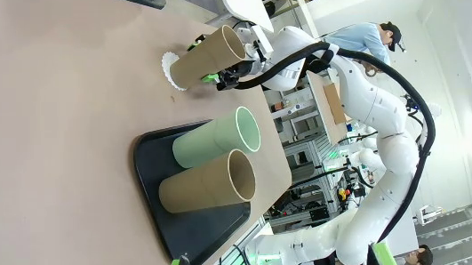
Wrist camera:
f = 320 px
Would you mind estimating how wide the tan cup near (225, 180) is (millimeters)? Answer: 69
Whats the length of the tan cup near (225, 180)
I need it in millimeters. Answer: 172
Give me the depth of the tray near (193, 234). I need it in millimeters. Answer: 614
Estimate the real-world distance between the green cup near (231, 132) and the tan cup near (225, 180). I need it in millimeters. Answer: 109
